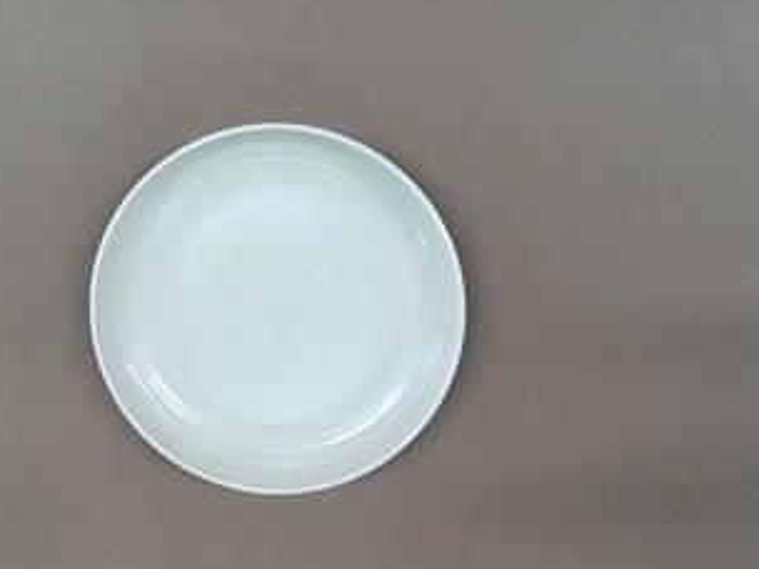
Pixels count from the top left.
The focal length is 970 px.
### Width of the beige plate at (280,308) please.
around 0.200 m

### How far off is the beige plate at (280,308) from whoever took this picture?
around 0.530 m

